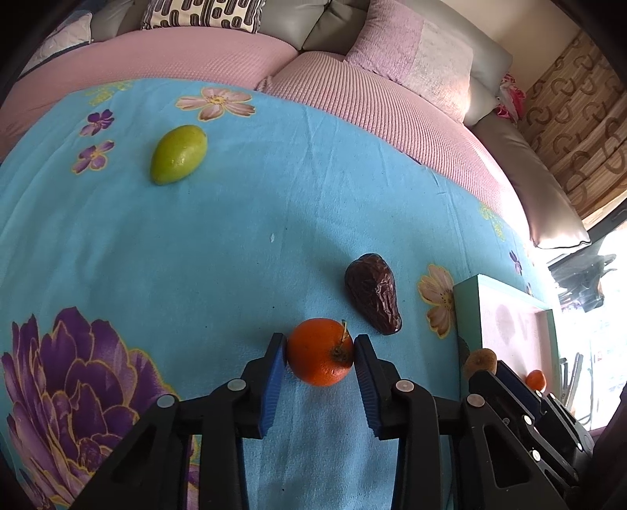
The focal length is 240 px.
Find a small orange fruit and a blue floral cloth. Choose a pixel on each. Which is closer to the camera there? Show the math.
Small orange fruit: pixel (320, 352), depth ≈ 11.0 cm
Blue floral cloth: pixel (235, 243), depth ≈ 14.5 cm
Comparison: 11.0 < 14.5
Answer: small orange fruit
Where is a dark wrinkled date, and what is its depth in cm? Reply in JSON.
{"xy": [374, 299], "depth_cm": 14.4}
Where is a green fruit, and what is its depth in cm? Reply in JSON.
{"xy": [178, 153], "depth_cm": 12.9}
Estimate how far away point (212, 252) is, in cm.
13.6
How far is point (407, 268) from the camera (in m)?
0.195
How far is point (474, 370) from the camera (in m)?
0.124
